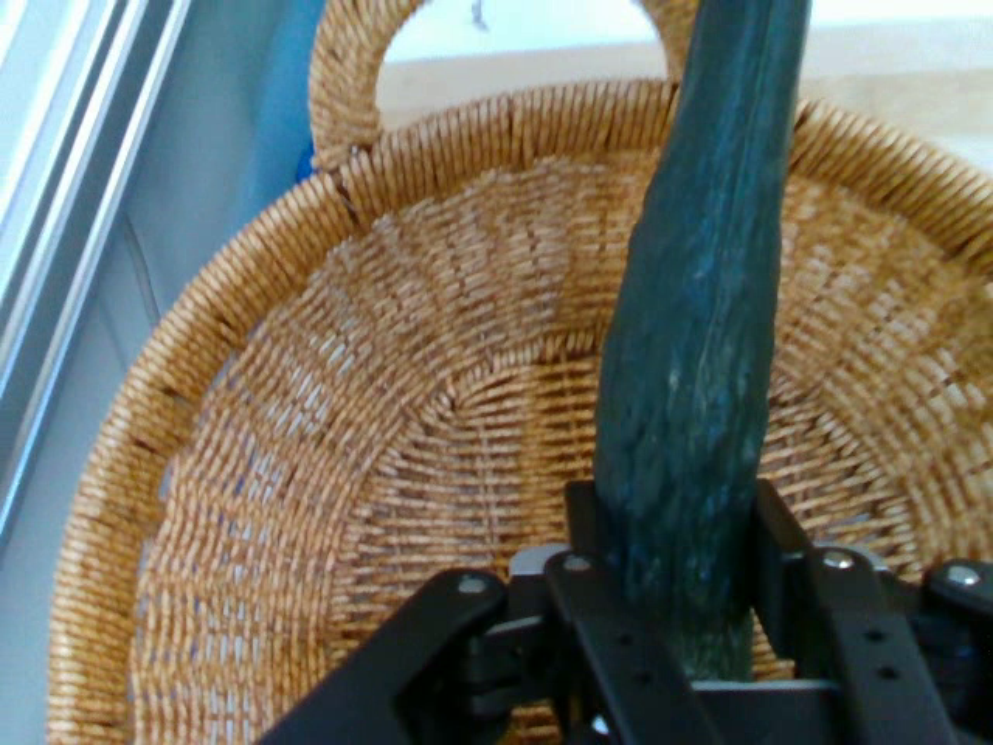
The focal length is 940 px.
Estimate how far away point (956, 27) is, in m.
0.32
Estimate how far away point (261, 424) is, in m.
0.27
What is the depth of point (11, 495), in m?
0.39
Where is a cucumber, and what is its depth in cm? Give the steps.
Pixel: (698, 390)
Endpoints: (611, 327), (774, 341)
Size in the image = sqrt((774 - 611)^2 + (341 - 327)^2) = 164 px
Actual size ≈ 2.8 cm
Depth = focal length * actual size / size in the image = 940 * 2.8 / 164 = 16.0 cm
